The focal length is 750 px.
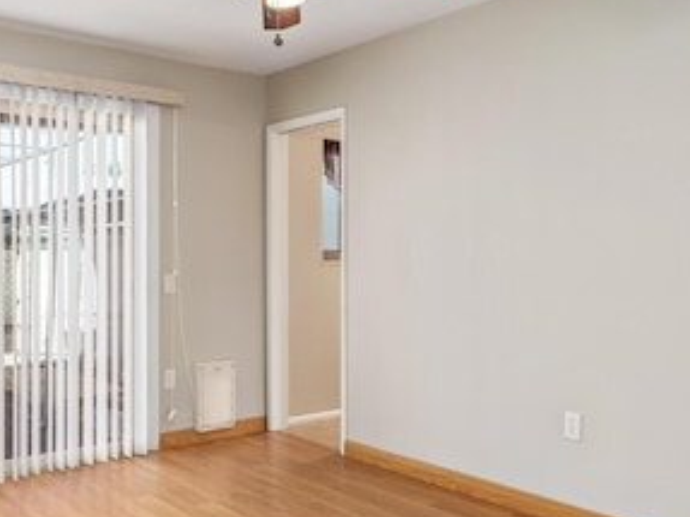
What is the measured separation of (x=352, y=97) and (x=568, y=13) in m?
1.53

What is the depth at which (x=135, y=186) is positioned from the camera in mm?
4722

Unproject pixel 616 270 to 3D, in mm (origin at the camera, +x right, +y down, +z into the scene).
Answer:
(1190, 51, 3336)

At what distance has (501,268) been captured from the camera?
381cm

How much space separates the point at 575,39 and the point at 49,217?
9.77ft

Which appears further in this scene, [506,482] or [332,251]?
[332,251]

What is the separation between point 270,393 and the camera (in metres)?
5.36

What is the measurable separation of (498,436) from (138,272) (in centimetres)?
241

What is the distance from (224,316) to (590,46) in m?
2.91

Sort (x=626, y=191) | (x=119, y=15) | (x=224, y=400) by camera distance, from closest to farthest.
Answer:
(x=626, y=191)
(x=119, y=15)
(x=224, y=400)

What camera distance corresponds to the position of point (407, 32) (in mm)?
4294

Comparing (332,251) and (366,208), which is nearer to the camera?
(366,208)

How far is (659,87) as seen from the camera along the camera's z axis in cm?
318

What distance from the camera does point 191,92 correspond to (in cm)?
498

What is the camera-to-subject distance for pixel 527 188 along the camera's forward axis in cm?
369

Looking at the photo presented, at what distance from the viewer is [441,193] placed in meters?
4.12

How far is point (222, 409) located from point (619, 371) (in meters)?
2.73

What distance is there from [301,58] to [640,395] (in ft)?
9.77

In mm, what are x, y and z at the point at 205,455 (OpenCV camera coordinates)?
(-872, 1227, 4684)

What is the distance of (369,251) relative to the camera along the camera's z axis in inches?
180

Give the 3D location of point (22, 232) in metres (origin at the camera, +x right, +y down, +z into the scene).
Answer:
(-1.81, -0.15, 4.19)

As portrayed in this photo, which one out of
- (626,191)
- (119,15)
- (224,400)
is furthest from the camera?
(224,400)

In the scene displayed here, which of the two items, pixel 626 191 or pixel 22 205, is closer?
pixel 626 191
